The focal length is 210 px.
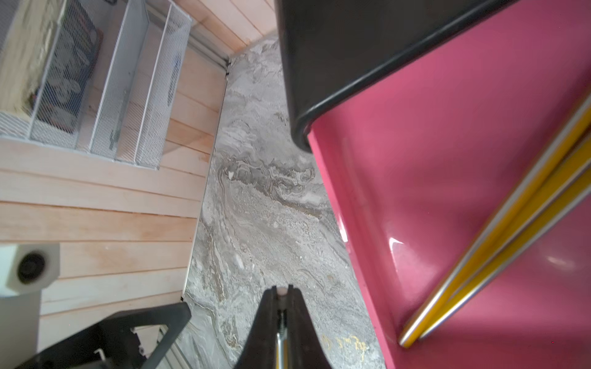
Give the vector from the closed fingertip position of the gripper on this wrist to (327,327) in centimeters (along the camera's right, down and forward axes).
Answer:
(5.7, 12.8, 17.7)

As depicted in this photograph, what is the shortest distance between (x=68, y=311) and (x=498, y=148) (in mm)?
679

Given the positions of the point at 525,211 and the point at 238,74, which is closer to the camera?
the point at 525,211

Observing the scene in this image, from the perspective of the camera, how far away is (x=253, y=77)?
49.7 centimetres

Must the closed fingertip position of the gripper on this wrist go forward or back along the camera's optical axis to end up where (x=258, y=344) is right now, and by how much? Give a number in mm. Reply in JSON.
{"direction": "back", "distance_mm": 35}

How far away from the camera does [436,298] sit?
4.71 inches

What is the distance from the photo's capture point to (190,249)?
1.910 feet

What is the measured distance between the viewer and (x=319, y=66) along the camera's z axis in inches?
4.36

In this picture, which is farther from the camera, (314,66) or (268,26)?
(268,26)

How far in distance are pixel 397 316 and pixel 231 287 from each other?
349mm

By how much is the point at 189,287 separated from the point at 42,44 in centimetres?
49.9

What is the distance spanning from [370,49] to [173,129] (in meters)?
0.56

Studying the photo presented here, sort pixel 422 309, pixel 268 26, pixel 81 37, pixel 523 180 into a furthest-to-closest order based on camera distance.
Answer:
pixel 268 26 > pixel 81 37 > pixel 422 309 > pixel 523 180

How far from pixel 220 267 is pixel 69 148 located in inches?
13.15

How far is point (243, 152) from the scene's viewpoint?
18.44 inches

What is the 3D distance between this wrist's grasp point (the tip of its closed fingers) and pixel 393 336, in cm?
8.8

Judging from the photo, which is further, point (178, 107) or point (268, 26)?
point (178, 107)

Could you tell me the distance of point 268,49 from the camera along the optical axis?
47.5 cm

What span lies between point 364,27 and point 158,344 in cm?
25.8

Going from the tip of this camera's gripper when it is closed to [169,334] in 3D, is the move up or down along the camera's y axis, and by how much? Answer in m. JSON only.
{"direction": "down", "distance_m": 0.072}

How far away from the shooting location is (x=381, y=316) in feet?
0.42

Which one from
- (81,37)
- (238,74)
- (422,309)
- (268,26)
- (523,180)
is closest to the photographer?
(523,180)

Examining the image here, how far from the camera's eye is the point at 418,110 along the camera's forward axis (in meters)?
0.11

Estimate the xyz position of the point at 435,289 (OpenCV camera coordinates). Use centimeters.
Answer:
(9.0, 5.9, 12.2)

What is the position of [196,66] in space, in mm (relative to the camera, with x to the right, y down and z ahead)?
(-242, -300, 576)

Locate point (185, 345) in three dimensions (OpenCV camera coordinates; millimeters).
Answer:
(-228, 355, 479)

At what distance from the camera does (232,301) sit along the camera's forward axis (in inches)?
15.82
